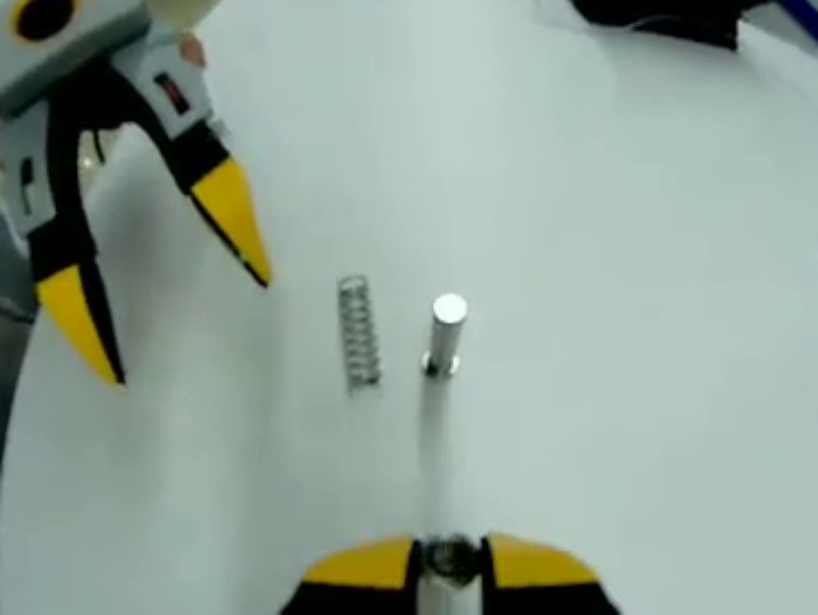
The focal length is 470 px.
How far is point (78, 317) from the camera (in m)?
0.126
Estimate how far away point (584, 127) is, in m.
0.311
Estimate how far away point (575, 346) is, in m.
0.229
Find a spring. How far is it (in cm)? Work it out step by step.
Location: (352, 290)
Edge pixels: (351, 276), (365, 386)
Size in pixels = sqrt((365 - 351)**2 + (386 - 276)**2) = 111 px
Physical size ~ 5.3 cm
Distance = focal length * physical size / size in pixels = 470 * 5.3 / 111 = 22.4 cm
